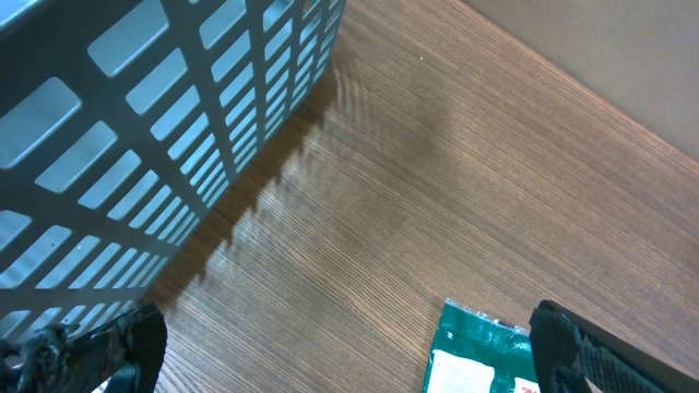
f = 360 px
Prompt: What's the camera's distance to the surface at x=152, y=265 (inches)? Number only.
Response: 9.4

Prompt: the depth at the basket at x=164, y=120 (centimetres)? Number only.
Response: 14.8

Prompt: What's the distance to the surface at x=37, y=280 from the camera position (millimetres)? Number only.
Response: 135

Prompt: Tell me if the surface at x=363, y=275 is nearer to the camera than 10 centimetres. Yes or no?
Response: No

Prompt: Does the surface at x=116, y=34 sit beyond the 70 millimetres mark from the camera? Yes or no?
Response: Yes

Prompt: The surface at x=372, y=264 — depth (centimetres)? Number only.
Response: 33.1

